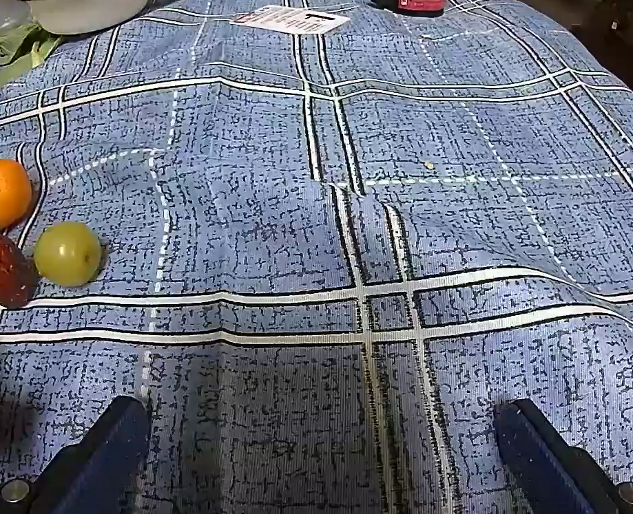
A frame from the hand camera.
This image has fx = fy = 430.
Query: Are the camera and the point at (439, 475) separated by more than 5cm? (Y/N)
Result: Y
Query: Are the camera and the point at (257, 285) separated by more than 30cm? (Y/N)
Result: N
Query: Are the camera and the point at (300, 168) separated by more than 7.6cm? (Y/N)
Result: Y
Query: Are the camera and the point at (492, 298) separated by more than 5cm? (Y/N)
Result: Y
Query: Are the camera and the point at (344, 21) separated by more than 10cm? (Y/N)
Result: Y
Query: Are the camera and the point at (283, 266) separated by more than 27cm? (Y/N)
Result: N
